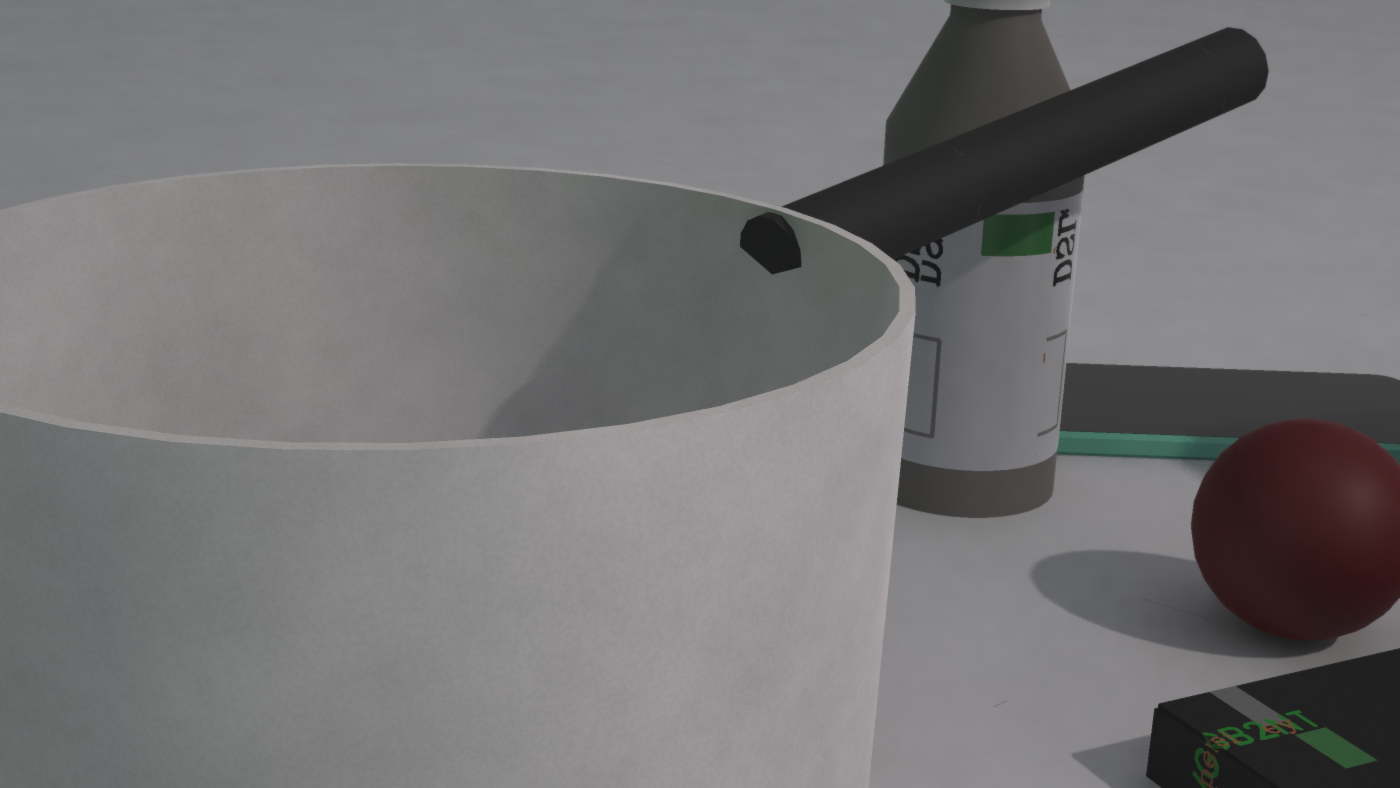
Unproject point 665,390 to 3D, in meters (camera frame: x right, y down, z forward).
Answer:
(-0.008, -0.001, 0.458)

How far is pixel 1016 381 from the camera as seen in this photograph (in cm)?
54.3

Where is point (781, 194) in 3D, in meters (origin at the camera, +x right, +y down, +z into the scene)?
(0.042, -0.103, 0.960)

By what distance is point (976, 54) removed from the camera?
525 millimetres

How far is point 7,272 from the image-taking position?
0.401m

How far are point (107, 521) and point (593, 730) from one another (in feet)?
0.268

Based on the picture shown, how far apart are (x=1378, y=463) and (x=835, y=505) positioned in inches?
7.95

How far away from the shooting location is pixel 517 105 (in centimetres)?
117.7

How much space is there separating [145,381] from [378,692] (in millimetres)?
181

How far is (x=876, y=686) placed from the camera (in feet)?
1.214

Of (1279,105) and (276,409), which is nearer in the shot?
(276,409)

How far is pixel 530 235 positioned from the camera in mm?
460

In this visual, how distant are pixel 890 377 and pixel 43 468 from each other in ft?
0.468

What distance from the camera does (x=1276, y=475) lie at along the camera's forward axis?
46.0cm

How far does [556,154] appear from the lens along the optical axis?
103.8 cm

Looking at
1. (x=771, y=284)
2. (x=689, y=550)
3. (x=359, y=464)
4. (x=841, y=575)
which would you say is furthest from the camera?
(x=771, y=284)

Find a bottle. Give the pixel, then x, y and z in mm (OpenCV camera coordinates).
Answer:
(986,282), at (82, -32, 532)

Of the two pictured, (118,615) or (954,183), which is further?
(954,183)
